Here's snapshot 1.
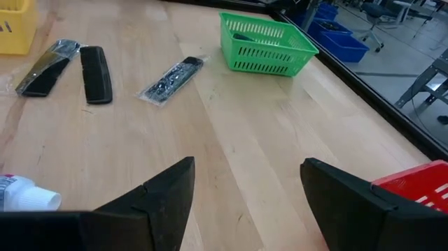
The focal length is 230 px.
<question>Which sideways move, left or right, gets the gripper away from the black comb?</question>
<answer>Right.</answer>
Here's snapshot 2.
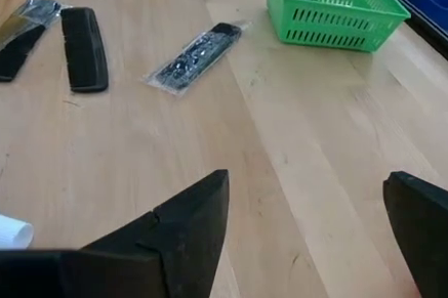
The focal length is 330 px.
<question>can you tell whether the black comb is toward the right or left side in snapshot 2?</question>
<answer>Left.</answer>
